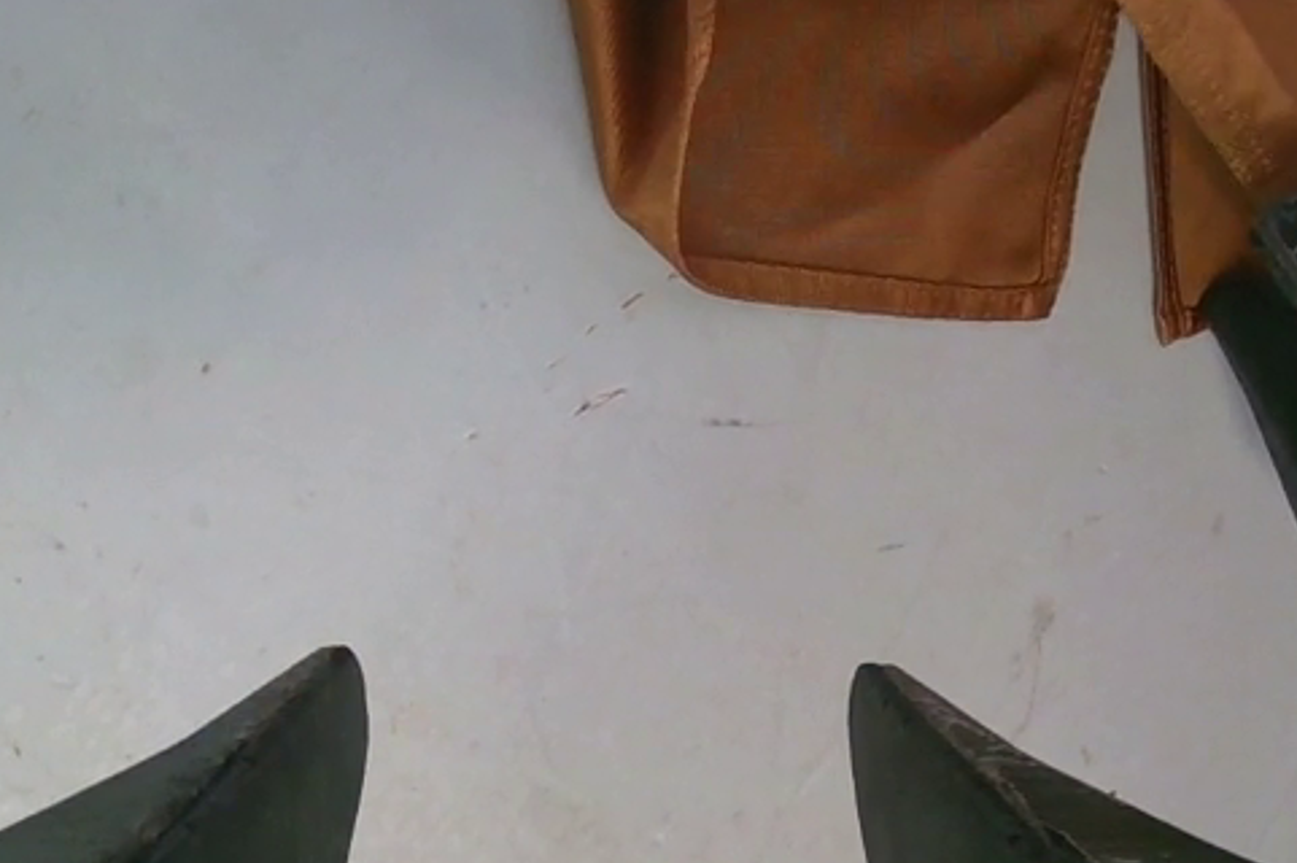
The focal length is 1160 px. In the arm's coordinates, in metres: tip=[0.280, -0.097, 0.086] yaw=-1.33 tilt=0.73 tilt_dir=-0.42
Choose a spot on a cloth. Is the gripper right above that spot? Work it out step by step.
Cloth: at (845, 55)
Spot straight below the gripper: (394, 534)
Error right in the picture: about 0.098 m
Error up in the picture: about 0.085 m
Picture right, in the arm's axes = (cos(yaw), sin(yaw)) = (cos(-1.33), sin(-1.33)) = (0.238, -0.971)
Picture up, in the arm's axes = (-sin(yaw), cos(yaw)) = (0.971, 0.238)
Move = error right * picture right + error up * picture up = 0.098 * (0.238, -0.971) + 0.085 * (0.971, 0.238) = (0.106, -0.075) m
Target = tip + move = (0.280, -0.097) + (0.106, -0.075) = (0.386, -0.172) m
Distance to move = sqrt(0.106^2 + (-0.075)^2) = 0.130 m
Lined up (within 0.02 m)? 0.130 >= 0.02, so no
